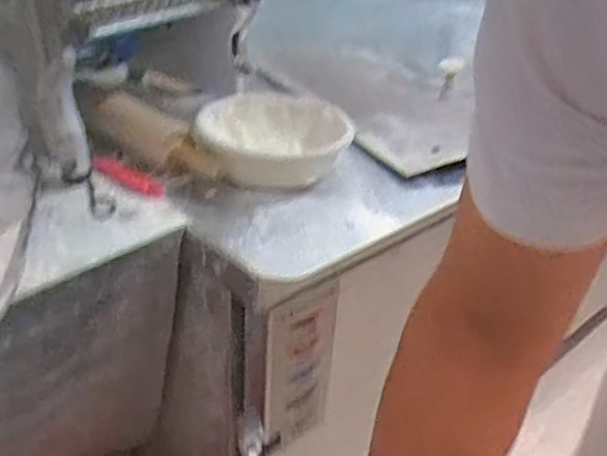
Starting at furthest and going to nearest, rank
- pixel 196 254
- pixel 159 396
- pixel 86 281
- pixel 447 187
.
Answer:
1. pixel 159 396
2. pixel 447 187
3. pixel 196 254
4. pixel 86 281

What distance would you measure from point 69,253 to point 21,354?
4.70 inches

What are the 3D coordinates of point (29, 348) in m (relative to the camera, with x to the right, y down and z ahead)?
(-0.292, 0.129, 0.691)

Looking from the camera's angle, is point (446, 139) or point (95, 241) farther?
point (446, 139)

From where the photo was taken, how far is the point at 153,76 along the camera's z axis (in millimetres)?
1013

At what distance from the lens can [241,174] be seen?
79.5 cm

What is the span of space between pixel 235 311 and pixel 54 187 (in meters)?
0.281

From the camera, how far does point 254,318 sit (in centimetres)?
75.5

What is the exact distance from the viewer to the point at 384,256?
32.67 inches

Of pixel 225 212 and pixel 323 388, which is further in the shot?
pixel 323 388

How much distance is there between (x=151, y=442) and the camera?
107.2cm

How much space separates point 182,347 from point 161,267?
0.214 meters

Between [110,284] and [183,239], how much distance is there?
3.73 inches

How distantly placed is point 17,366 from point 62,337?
5.4 cm

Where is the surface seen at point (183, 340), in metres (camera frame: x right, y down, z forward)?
(-0.168, 0.158, 0.912)

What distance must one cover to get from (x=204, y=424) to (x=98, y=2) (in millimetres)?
629

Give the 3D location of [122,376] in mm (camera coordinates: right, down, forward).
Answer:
(-239, 197, 859)

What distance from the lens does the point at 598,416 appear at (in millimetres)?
583

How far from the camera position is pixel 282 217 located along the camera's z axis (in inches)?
30.25

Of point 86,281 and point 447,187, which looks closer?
point 86,281

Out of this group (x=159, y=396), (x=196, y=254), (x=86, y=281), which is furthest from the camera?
(x=159, y=396)

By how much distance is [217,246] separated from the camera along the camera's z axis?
2.364 ft

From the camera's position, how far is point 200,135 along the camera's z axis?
86.3 cm
